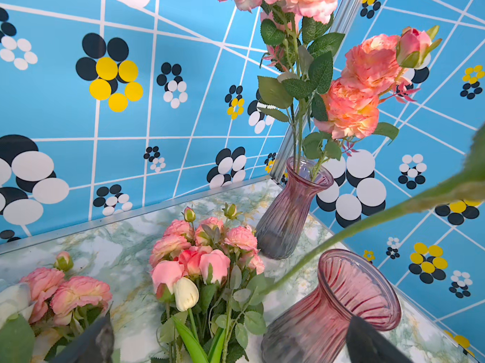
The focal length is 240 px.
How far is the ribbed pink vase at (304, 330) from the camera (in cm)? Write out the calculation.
Real size ≈ 22.3 cm
Edge pixels: (263, 362), (381, 273)
Size in the image = √((381 - 263)² + (362 - 273)²) = 148 px
Distance = focal length · real size / size in the image = 240 · 22.3 / 148 = 36.2 cm
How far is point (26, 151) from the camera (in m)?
0.394
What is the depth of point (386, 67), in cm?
25.0
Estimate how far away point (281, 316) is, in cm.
38.4
